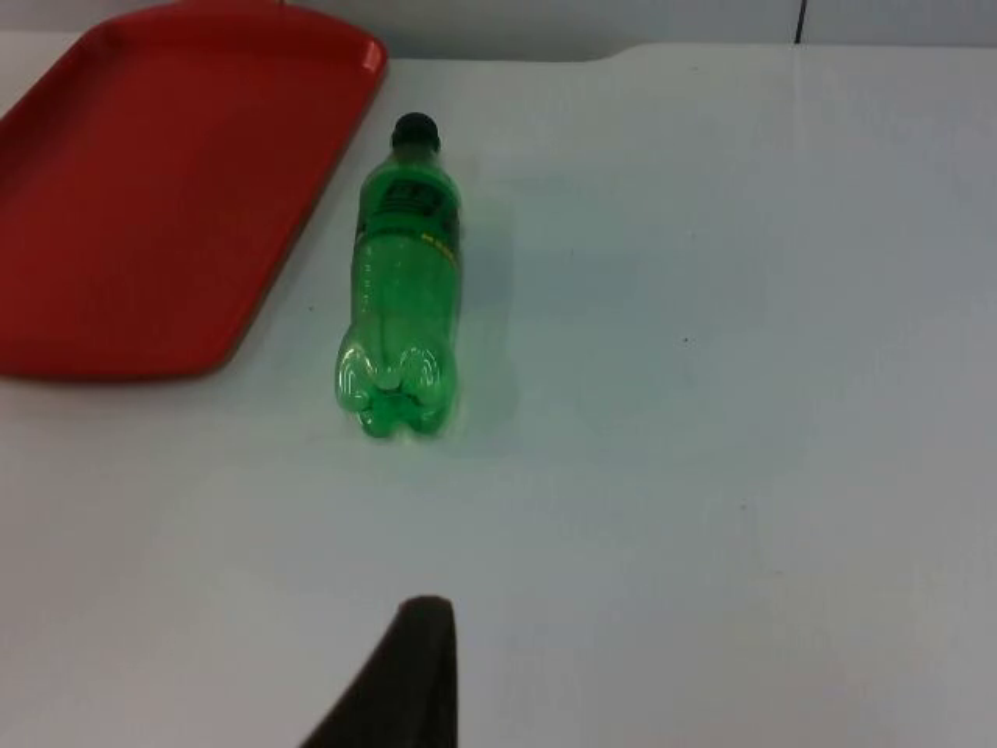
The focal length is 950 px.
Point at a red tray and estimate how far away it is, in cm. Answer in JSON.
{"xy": [172, 151], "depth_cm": 67.4}
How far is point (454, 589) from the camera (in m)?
0.44
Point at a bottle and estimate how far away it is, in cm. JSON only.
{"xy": [396, 370], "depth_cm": 46.0}
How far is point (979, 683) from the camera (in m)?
0.39
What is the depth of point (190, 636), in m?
0.43
